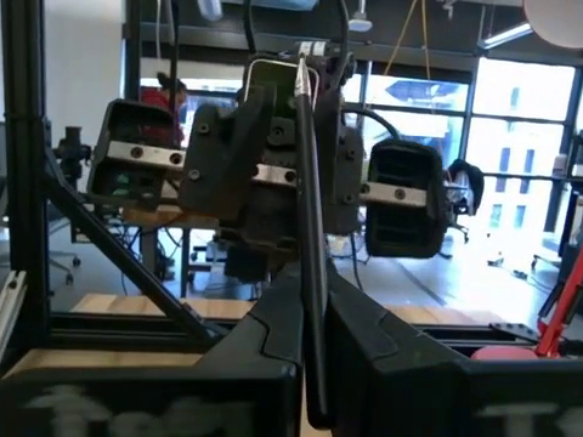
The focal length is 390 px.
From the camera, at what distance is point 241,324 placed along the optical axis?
70 millimetres

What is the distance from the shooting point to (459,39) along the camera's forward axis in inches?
175.09

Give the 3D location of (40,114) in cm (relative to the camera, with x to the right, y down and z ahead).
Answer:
(-29.9, -12.4, 45.4)

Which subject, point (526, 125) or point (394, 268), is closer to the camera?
point (394, 268)

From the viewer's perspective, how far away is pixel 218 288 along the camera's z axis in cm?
257.5

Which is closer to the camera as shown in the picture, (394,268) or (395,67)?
(394,268)

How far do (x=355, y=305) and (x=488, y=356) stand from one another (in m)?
0.551

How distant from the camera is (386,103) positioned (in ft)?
14.816

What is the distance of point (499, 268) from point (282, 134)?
166.30 inches

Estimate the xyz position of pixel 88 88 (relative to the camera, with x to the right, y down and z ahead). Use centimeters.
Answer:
(-179.6, -115.3, 338.1)

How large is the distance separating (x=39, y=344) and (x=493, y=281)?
3663 millimetres

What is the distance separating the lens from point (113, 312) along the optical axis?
59.8 centimetres

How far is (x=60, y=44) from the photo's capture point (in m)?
3.287

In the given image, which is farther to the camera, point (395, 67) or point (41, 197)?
point (395, 67)

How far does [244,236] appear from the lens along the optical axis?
0.698 feet

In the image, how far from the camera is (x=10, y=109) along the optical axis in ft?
1.453

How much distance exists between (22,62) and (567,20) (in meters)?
0.603

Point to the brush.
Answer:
(306,231)
